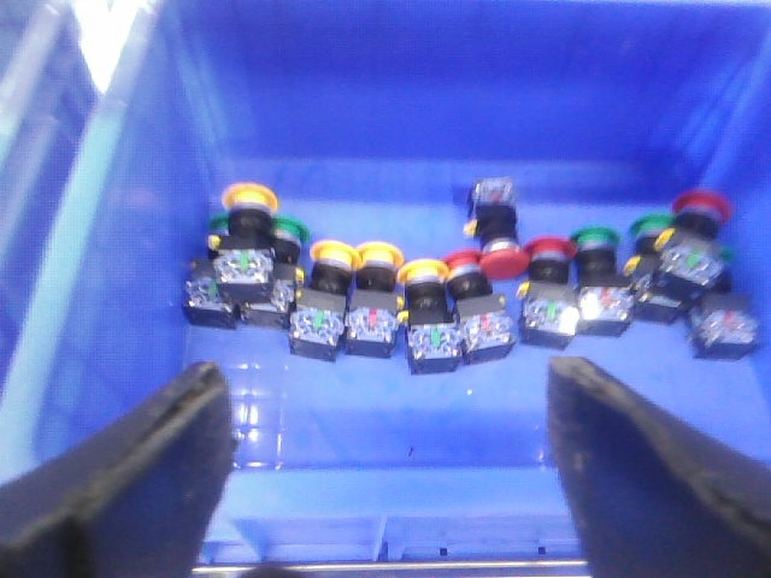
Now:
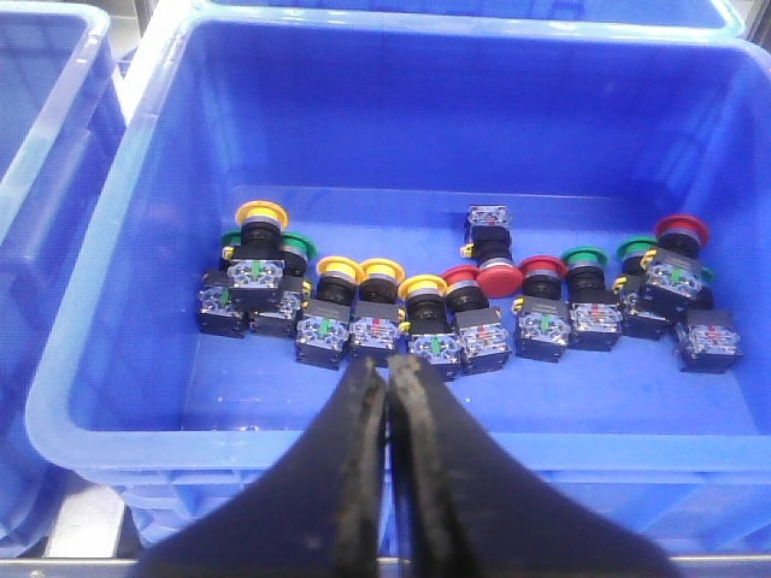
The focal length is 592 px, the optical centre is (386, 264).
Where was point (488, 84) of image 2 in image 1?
[493, 50]
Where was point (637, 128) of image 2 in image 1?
[656, 93]
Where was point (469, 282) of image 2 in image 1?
[472, 267]
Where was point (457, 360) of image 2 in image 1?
[458, 353]
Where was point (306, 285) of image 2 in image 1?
[299, 274]
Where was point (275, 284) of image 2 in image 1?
[265, 277]
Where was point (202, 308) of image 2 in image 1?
[190, 301]
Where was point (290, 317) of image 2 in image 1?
[283, 309]
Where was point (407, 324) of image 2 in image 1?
[406, 314]
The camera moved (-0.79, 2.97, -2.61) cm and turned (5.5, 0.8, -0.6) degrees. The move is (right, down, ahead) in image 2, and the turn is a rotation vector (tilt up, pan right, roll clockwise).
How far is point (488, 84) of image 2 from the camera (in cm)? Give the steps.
Match in image 1: (493, 50)
Lens distortion: small
Corrected for the turn = (493, 50) rotated by (-5.5, -0.8, 0.6) degrees = (483, 114)
Parallax in y = 114 - 84 = 30 px
Pixels from centre = 114 - 264 = -150 px
Depth = (focal length * move down - pixels from centre * move ahead) / parallax = (592 * 2.97 - (-150) * (-2.61)) / 30 = (1758.24 - 391.5) / 30 = 1366.74 / 30 = 45.6 cm
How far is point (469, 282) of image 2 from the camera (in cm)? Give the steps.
Match in image 1: (472, 267)
Lens distortion: small
Corrected for the turn = (472, 267) rotated by (-5.5, -0.8, 0.6) degrees = (464, 325)
Parallax in y = 325 - 282 = 43 px
Pixels from centre = 325 - 264 = 61 px
Depth = (focal length * move down - pixels from centre * move ahead) / parallax = (592 * 2.97 - 61 * (-2.61)) / 43 = (1758.24 - (-159.21)) / 43 = 1917.45 / 43 = 44.6 cm
